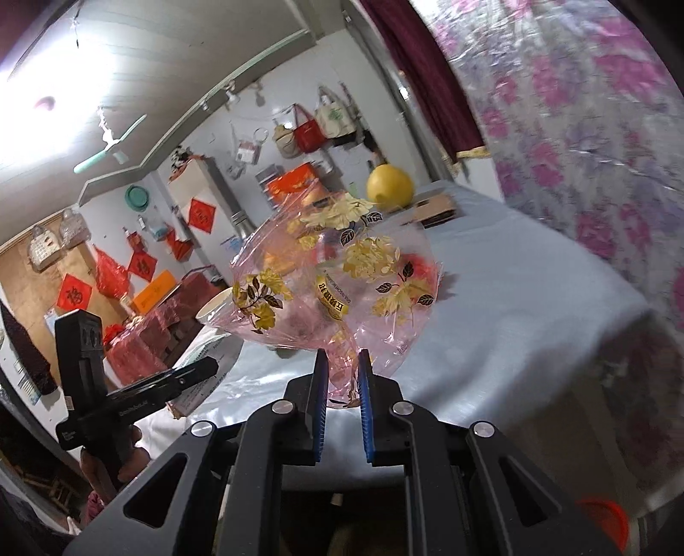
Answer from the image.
### Need depth of the pink flowered plastic bag seen at (342, 278) from the camera.
Around 0.13m

### How much depth separates pixel (521, 101) from pixel (294, 155)?
Around 2.02m

### does pixel (259, 140) exceed 4m in distance from the camera
No

### Who's closer to the camera, pixel (533, 372) or pixel (130, 269)?
Pixel (533, 372)

